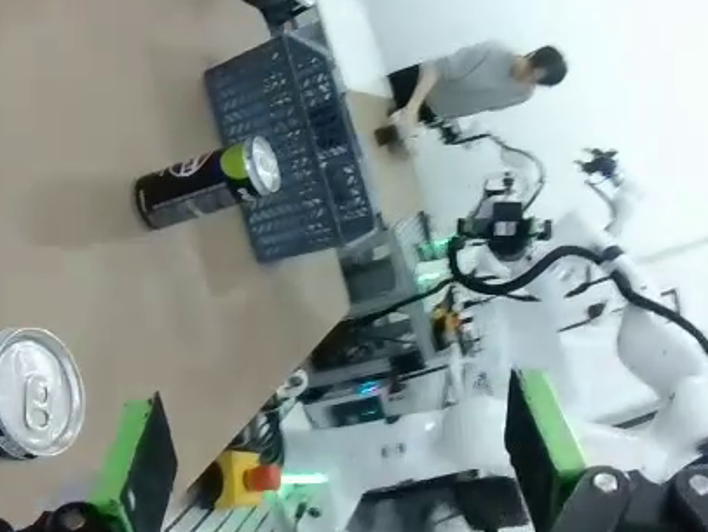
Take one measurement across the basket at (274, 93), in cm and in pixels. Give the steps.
Physical span ≈ 27.8 cm
Edges: (262, 46), (320, 248)
Span in the image = √((320 − 262)² + (248 − 46)²) = 210 px
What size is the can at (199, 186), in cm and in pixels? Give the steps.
Physical span ≈ 14.6 cm
Edges: (136, 206), (276, 162)
Span in the image = √((276 − 136)² + (206 − 162)²) = 147 px
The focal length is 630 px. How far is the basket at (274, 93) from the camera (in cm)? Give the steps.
Depth = focal length × physical span / span in the image = 630 × 27.8 / 210 = 83.4 cm
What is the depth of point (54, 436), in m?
0.238
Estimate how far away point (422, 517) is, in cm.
361.3
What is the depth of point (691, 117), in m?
3.645
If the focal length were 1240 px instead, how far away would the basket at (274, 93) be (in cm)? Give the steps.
Depth = focal length × physical span / span in the image = 1240 × 27.8 / 210 = 164.2 cm
